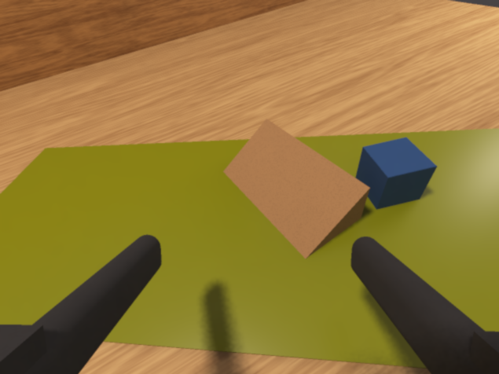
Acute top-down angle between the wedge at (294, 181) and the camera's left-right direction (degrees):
56 degrees
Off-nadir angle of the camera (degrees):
44 degrees
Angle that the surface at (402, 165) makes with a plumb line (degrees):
90 degrees
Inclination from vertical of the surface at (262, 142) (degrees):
59 degrees
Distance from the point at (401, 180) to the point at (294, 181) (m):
0.076m
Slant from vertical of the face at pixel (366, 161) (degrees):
0 degrees
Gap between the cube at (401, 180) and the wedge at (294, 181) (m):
0.015m
